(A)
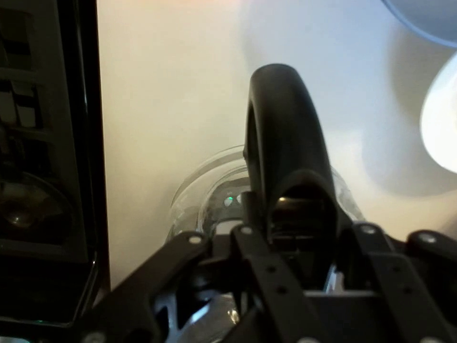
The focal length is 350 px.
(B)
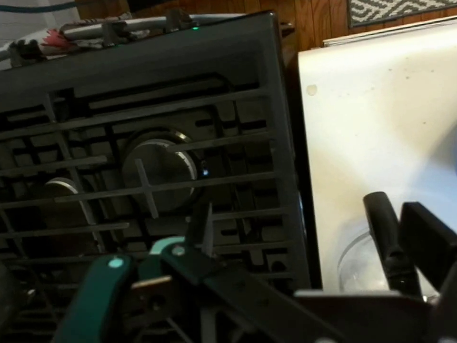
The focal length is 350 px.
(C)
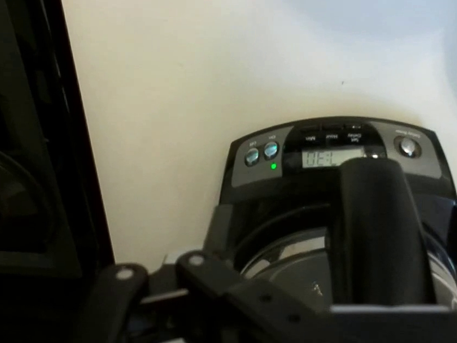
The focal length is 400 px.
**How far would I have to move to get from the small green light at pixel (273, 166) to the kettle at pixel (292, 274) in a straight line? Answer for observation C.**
67 millimeters

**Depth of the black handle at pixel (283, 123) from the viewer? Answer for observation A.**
150 millimeters

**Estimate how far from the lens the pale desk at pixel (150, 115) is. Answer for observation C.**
286 millimeters

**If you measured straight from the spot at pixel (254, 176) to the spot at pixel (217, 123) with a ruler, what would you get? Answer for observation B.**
90 millimeters

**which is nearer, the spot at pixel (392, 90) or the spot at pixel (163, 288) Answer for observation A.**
the spot at pixel (163, 288)

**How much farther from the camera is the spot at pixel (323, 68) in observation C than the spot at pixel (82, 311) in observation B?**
162 millimeters

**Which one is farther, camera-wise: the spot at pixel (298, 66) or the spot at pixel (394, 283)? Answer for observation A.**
the spot at pixel (298, 66)

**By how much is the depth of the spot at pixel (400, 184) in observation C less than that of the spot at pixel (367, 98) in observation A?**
125 millimeters

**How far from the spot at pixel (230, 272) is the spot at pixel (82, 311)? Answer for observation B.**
38 millimeters

